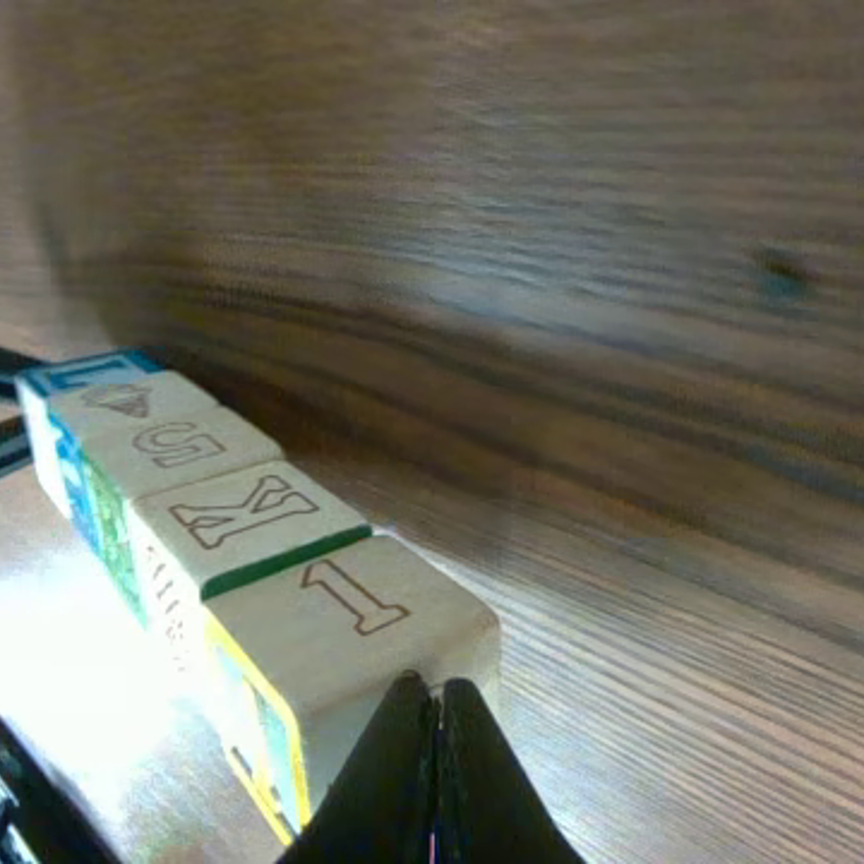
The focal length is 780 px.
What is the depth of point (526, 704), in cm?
14.2
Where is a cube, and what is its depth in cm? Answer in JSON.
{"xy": [363, 615], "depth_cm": 10.4}
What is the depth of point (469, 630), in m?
0.101
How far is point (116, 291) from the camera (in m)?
0.208
